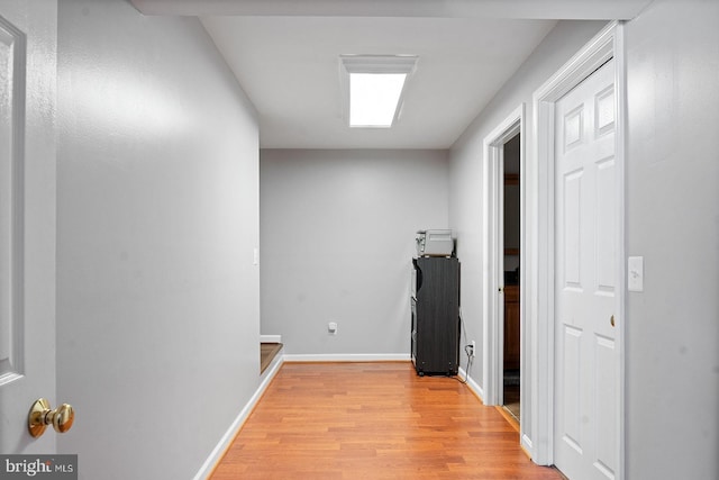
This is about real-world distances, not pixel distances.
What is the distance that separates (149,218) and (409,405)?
9.15 ft

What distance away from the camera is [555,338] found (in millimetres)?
2809

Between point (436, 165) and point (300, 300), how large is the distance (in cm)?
224

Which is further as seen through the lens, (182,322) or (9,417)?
(182,322)

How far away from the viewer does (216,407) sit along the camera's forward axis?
2830 mm

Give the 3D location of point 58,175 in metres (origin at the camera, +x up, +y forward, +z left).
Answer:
(0.17, 1.30, 0.79)

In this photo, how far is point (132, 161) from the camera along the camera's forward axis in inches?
68.7

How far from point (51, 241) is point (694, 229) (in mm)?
1765

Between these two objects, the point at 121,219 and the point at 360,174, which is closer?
the point at 121,219

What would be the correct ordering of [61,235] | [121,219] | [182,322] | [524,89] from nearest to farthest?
[61,235] → [121,219] → [182,322] → [524,89]

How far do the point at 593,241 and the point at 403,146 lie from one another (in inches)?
137

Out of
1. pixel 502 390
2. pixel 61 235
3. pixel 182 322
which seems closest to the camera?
pixel 61 235

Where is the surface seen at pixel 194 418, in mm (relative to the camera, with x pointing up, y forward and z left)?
(-887, 2449, 817)

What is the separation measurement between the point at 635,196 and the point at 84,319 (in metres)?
1.94

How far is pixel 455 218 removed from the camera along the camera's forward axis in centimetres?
532

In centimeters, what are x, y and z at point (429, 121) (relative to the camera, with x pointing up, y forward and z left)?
(109, 455, -65)

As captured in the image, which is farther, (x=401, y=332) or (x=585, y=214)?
(x=401, y=332)

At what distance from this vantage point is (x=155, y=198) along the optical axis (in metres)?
1.96

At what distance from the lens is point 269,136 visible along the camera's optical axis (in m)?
5.17

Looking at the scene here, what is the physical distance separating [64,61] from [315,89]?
95.8 inches

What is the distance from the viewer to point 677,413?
1627mm

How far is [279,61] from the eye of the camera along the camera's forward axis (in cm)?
311

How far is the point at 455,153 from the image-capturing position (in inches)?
211
